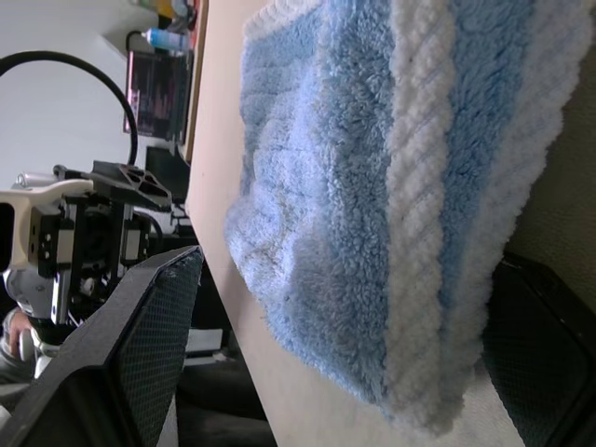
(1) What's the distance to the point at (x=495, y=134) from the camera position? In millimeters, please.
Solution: Roughly 62 millimeters.
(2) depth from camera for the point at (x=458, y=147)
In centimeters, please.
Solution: Estimated at 6.3 centimeters.
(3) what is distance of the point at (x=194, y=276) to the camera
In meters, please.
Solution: Its depth is about 0.095 meters.
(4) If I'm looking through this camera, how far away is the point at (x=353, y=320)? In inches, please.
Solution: The depth is 2.8 inches.
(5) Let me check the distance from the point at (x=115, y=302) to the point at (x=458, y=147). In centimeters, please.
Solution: It comes to 6.8 centimeters.
